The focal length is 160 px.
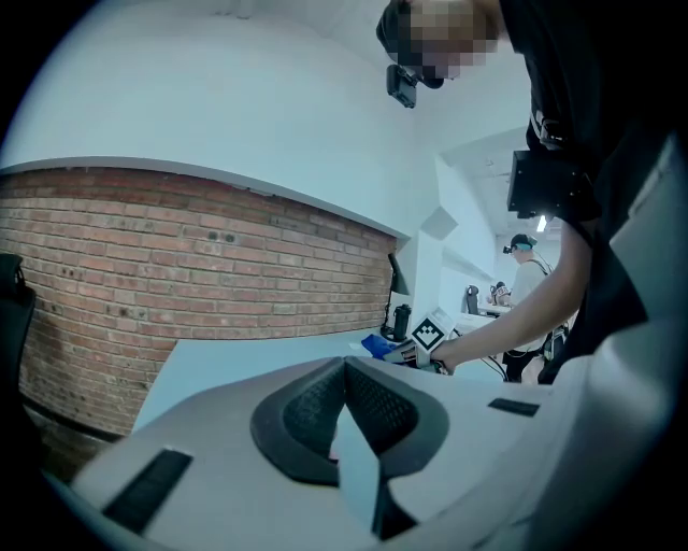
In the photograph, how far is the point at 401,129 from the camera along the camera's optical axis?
107.4 cm

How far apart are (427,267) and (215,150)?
4.537 ft

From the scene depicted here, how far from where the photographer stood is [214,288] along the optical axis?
57.4cm

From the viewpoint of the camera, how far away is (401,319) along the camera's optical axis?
87.0cm

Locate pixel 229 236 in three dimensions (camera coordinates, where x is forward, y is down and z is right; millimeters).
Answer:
(601, -159, -491)

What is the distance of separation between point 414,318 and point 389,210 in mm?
742

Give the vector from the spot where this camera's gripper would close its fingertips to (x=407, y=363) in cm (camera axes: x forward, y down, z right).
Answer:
(24.2, 16.6, 14.8)

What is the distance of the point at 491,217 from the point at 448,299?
10.895ft

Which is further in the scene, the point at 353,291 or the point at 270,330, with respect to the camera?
the point at 353,291

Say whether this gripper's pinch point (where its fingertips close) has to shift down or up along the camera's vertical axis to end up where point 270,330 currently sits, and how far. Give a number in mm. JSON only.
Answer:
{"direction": "down", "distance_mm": 223}

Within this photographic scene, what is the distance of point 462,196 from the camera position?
201.8 cm

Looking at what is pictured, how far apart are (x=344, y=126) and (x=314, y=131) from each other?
0.232 m

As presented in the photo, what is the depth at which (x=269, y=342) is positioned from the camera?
2.190 ft

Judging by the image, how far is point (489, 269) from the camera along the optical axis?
115.78 inches

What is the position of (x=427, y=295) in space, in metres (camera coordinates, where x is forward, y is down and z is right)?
(1.143, 0.168, 0.629)

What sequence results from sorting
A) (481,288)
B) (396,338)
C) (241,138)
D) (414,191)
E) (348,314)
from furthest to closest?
(481,288) > (414,191) > (348,314) > (396,338) > (241,138)

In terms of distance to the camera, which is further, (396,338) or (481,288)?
(481,288)

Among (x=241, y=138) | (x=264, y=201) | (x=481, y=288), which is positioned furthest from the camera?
(x=481, y=288)

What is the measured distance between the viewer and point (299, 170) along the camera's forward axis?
0.622 m

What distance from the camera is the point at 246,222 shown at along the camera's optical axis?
2.097ft

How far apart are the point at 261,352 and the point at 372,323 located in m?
0.751

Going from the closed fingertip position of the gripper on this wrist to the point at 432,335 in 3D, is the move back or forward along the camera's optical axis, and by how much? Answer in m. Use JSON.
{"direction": "forward", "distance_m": 0.188}

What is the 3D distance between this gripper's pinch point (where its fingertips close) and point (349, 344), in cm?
72.7

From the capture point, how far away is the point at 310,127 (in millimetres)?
633

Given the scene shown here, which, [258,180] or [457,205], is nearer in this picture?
[258,180]

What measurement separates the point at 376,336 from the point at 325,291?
1.601 ft

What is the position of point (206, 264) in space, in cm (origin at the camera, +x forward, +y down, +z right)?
(55.4, -3.8, -56.8)
